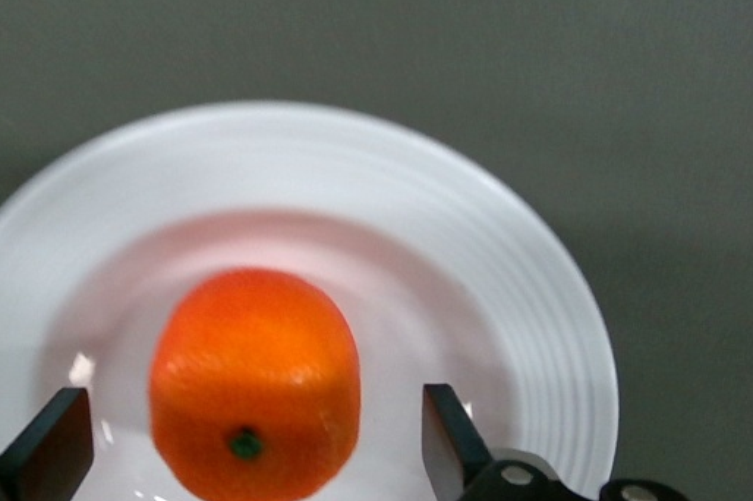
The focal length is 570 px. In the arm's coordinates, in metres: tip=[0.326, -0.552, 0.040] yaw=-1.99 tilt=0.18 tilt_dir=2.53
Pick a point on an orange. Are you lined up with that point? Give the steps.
Orange: at (255, 386)
Where the gripper would land: (258, 422)
Offset right in the picture ~ 0.001 m
Offset up in the picture ~ 0.024 m
Picture right, in the arm's axes = (cos(yaw), sin(yaw)) = (cos(-1.99), sin(-1.99)) = (-0.407, -0.913)
Picture up, in the arm's axes = (-sin(yaw), cos(yaw)) = (0.913, -0.407)
Move = offset right * picture right + offset up * picture up = 0.001 * (-0.407, -0.913) + 0.024 * (0.913, -0.407) = (0.022, -0.011) m
Target = tip + move = (0.326, -0.552) + (0.022, -0.011) = (0.348, -0.563) m
Length of the move = sqrt(0.022**2 + (-0.011)**2) = 0.025 m
Lined up (within 0.02 m)? 0.025 >= 0.02, so no
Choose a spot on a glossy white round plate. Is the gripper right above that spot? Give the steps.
Glossy white round plate: at (457, 290)
Where the gripper would land: (258, 422)
Offset right in the picture ~ 0.060 m
Offset up in the picture ~ 0.031 m
Picture right, in the arm's axes = (cos(yaw), sin(yaw)) = (cos(-1.99), sin(-1.99)) = (-0.407, -0.913)
Picture up, in the arm's axes = (-sin(yaw), cos(yaw)) = (0.913, -0.407)
Move = offset right * picture right + offset up * picture up = 0.060 * (-0.407, -0.913) + 0.031 * (0.913, -0.407) = (0.004, -0.067) m
Target = tip + move = (0.326, -0.552) + (0.004, -0.067) = (0.330, -0.619) m
Length of the move = sqrt(0.004**2 + (-0.067)**2) = 0.067 m
Lined up (within 0.02 m)? 0.067 >= 0.02, so no
